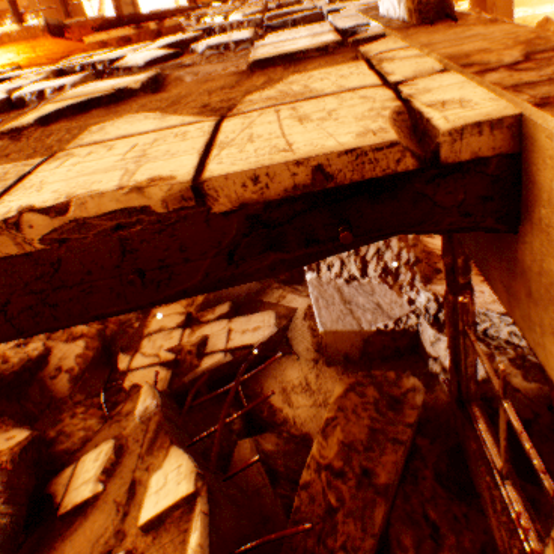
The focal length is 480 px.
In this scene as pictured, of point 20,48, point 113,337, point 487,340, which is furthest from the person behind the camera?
point 20,48

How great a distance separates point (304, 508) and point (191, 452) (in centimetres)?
104

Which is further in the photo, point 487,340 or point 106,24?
point 106,24

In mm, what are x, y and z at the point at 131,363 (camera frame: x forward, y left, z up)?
(5701, 1578, -933)

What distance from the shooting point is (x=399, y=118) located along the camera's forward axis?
123cm

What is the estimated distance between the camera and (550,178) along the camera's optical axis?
3.15 ft

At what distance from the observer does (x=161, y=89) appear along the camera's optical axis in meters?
2.83

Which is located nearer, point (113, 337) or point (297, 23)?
point (297, 23)

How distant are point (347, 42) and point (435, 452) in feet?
10.4

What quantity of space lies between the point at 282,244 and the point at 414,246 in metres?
3.45

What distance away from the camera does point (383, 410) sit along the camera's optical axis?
3291 millimetres

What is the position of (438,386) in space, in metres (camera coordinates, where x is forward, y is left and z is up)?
(4.29, -1.47, -0.97)

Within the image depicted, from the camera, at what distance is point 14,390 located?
18.4 feet

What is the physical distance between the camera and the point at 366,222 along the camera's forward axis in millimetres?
1230

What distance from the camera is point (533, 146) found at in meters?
1.00

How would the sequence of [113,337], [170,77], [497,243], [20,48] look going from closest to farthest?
[497,243], [170,77], [113,337], [20,48]

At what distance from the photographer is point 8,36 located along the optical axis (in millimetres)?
9969

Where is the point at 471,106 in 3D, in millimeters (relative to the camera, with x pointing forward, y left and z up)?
(1130, -491, 431)

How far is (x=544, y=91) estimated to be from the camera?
3.49ft

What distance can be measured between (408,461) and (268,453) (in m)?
1.42

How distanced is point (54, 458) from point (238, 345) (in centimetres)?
197

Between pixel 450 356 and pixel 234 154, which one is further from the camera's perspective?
pixel 450 356

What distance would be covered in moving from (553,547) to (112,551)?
2.68 m
